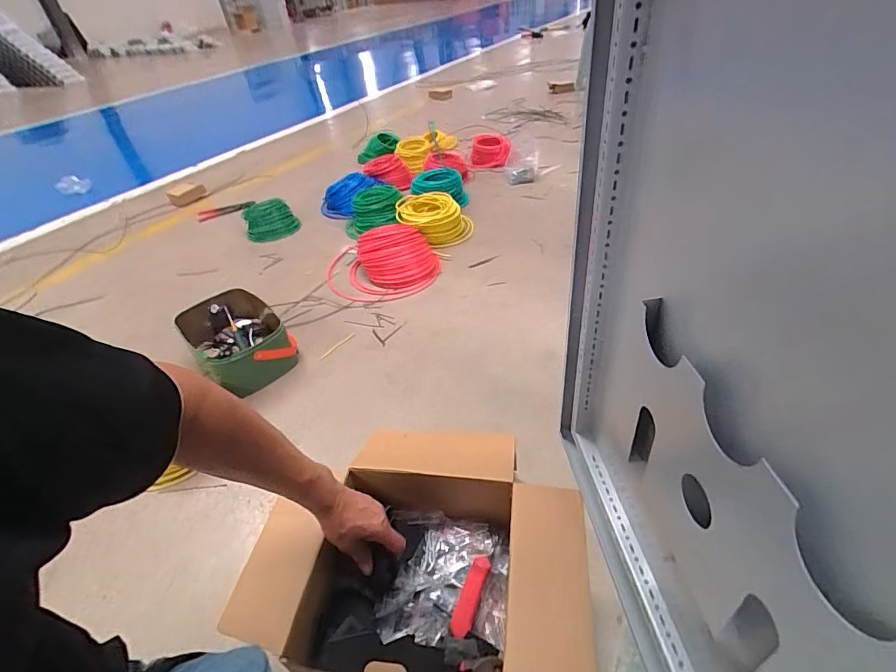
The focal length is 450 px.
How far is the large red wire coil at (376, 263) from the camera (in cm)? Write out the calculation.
Edge pixels: (326, 283), (433, 248)
Real size ≈ 37.1 cm
Size in the image = √((433 - 326)² + (283 - 248)²) = 113 px
Depth = focal length · real size / size in the image = 450 · 37.1 / 113 = 147.7 cm
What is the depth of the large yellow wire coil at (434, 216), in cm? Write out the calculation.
Edge pixels: (406, 196), (466, 239)
Real size ≈ 27.2 cm
Size in the image = √((466 - 406)² + (239 - 196)²) = 74 px
Depth = focal length · real size / size in the image = 450 · 27.2 / 74 = 165.4 cm
